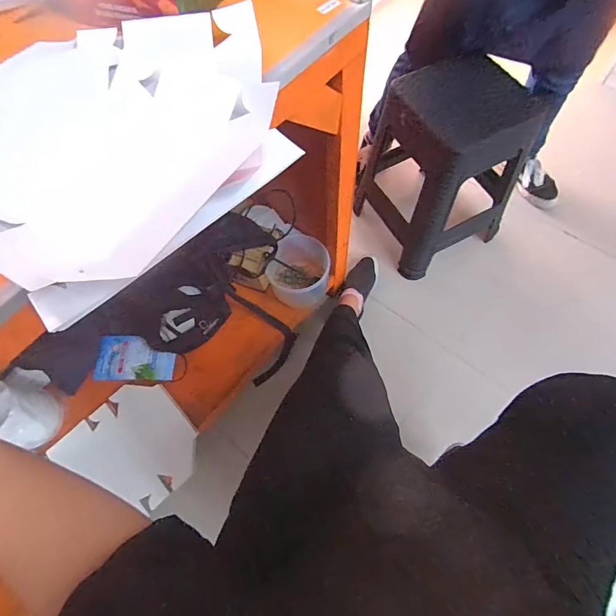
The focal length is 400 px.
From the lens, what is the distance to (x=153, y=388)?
1.008 m

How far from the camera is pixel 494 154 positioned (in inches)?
46.11

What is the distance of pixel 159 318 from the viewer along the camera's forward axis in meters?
1.038

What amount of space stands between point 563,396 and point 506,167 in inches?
32.31

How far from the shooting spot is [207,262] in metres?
1.080

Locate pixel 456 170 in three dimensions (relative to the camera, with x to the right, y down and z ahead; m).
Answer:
(0.372, -0.347, 0.983)

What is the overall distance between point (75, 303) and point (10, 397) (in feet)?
2.302

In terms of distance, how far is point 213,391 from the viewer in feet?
3.542

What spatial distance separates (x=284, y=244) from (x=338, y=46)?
25.47 inches

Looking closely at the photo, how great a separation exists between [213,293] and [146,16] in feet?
2.312

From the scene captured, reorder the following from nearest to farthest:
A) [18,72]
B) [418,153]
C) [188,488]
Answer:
[18,72], [188,488], [418,153]

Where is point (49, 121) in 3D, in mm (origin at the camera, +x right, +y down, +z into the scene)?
(-295, -212, 436)

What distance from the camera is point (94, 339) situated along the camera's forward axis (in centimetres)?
105.7

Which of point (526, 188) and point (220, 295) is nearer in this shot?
point (220, 295)

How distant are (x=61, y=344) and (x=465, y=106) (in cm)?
127.8

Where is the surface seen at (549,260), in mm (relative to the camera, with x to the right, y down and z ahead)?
(851, -172, 1410)

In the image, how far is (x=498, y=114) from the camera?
3.570 ft

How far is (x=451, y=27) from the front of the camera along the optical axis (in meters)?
0.985

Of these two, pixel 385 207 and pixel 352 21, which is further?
pixel 385 207

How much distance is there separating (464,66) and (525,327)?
0.765m

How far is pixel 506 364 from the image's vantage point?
1.242 metres

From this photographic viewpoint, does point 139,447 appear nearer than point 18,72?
No

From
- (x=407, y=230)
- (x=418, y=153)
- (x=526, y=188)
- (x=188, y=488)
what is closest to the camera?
(x=188, y=488)
